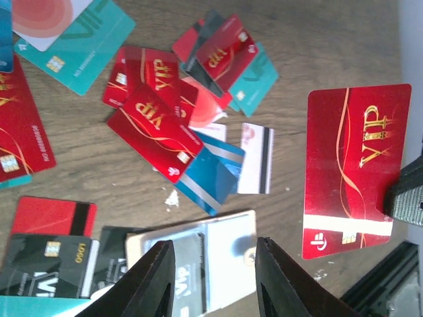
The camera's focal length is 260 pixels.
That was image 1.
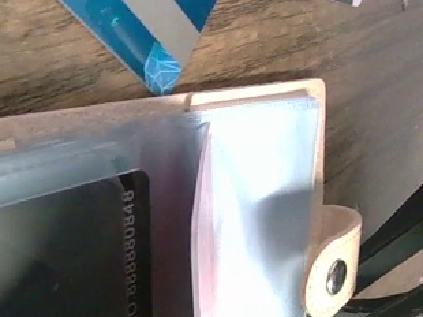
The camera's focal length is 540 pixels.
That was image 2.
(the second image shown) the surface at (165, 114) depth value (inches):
4.4
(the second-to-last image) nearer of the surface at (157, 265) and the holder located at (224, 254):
surface at (157, 265)
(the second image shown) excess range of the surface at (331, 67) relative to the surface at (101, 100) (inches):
2.7
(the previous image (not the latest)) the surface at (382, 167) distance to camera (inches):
4.9
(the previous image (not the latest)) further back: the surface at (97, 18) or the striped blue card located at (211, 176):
striped blue card located at (211, 176)
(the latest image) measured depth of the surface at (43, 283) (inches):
3.4
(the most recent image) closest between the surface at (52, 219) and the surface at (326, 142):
surface at (52, 219)
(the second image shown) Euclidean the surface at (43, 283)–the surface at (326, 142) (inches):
4.4
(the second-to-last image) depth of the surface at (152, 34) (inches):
9.6
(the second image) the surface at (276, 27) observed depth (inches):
5.5
